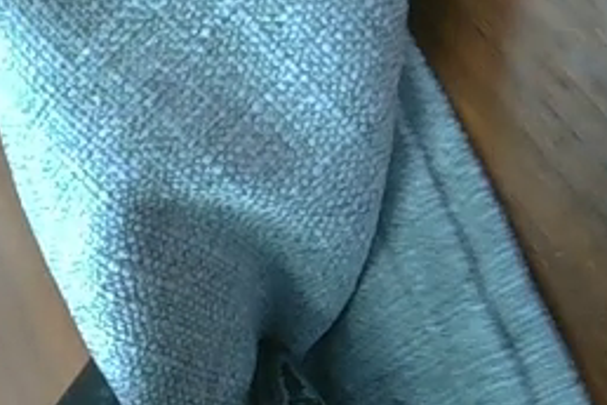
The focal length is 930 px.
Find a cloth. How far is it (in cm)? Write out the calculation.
Position in the image: (245, 166)
Edge pixels: (45, 254), (476, 163)
Size in pixels = √((476 - 45)² + (254 - 163)²) = 441 px
Real size ≈ 5.4 cm
Distance = focal length · real size / size in pixels = 930 · 5.4 / 441 = 11.4 cm
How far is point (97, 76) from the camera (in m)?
0.106
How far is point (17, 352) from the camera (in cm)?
27.2
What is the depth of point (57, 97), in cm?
10.7
